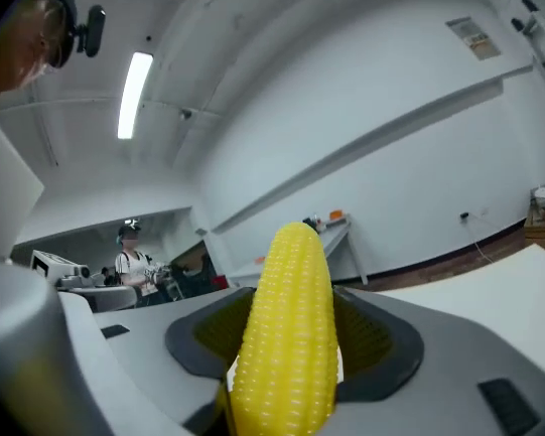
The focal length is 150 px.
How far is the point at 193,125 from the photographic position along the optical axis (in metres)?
2.14

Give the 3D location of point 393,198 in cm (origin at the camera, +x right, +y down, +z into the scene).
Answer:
(113.2, -17.4, 116.4)

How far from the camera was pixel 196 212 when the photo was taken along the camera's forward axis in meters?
3.06

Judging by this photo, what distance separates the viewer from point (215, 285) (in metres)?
2.75

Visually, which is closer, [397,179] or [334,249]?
[397,179]

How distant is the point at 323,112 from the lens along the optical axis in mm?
1277

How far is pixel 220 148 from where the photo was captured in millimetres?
2396

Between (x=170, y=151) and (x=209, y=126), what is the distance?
1082 mm

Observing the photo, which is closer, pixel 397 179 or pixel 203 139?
pixel 397 179

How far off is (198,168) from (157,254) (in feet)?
12.47

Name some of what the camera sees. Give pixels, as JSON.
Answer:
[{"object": "corn cob", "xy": [289, 338]}]

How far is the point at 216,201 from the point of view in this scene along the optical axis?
2782 mm

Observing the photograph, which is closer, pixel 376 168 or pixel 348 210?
pixel 376 168

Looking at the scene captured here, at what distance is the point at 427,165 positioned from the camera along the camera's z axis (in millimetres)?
896

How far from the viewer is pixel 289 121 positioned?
1532mm

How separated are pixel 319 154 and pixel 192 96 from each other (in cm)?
209.3

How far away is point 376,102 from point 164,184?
139.53 inches

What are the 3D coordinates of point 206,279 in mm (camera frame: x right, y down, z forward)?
(-1507, 1374, 3222)
